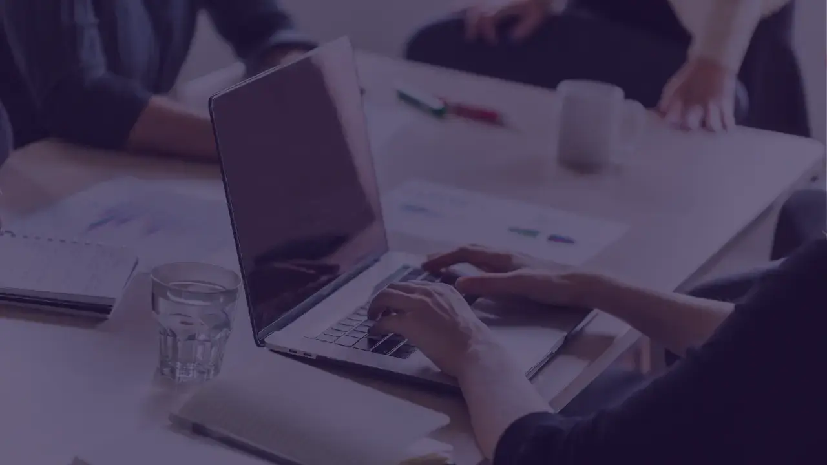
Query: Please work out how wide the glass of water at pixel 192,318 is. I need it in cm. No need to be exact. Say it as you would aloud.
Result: seven centimetres
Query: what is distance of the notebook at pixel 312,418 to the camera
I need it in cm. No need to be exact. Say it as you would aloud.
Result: one hundred twenty-five centimetres
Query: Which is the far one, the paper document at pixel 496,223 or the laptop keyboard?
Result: the paper document
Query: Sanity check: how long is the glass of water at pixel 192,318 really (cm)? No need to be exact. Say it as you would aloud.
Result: ten centimetres
